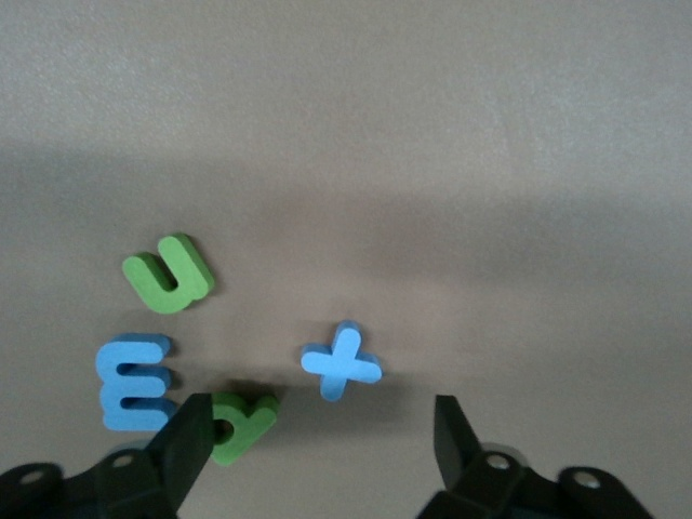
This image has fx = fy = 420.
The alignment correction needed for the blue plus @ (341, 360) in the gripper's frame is 0.3in right and 1.1in up.
